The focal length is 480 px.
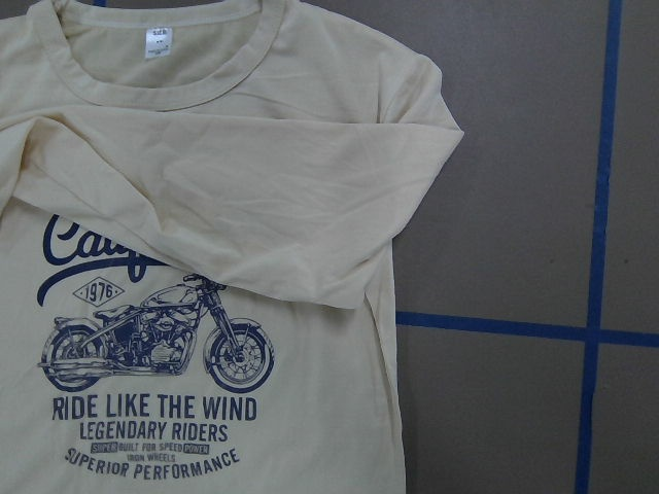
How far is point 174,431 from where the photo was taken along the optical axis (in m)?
0.354

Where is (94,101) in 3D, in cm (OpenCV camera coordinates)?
(-18.4, -11.2, 37.0)

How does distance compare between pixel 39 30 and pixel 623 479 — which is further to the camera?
pixel 39 30

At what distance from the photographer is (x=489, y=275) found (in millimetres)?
358

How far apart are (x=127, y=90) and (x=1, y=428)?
274 mm

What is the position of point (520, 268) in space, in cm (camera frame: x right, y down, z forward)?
(14.2, 1.7, 35.7)

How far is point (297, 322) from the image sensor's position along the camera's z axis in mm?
356

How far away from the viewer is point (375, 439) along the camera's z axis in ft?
1.151

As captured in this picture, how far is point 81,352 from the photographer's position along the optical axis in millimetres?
358

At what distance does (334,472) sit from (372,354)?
91 mm

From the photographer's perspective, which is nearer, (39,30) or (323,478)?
(323,478)

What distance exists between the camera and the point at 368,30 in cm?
36.7

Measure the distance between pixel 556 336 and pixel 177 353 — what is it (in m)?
0.283

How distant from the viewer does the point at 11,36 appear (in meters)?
0.374

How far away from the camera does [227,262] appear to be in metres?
0.343

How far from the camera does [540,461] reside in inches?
13.77

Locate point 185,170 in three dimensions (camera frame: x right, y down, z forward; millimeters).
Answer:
(-110, -57, 361)

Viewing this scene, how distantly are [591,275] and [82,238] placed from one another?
38.4 centimetres

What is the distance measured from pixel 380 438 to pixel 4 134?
1.204ft

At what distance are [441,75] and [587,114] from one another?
116 millimetres
